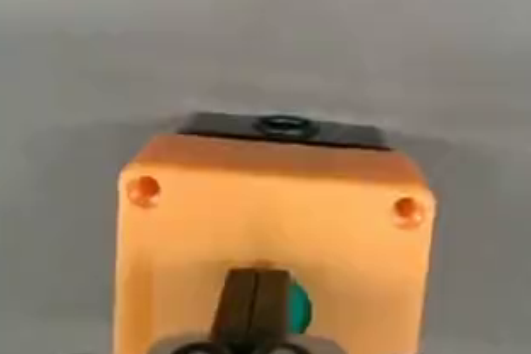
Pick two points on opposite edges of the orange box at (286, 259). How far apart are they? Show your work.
Actual size ≈ 7.6 cm
Edge pixels: (116, 253), (427, 265)
Size in pixels = sqrt((427 - 116)^2 + (265 - 253)^2) = 311 px
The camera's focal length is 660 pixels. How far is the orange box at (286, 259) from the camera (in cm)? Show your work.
Depth = focal length * actual size / size in pixels = 660 * 7.6 / 311 = 16.1 cm
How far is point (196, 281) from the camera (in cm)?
15.9
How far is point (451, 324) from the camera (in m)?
0.245
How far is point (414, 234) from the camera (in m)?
0.161
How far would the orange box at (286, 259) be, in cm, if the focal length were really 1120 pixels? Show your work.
Depth = focal length * actual size / size in pixels = 1120 * 7.6 / 311 = 27.4 cm
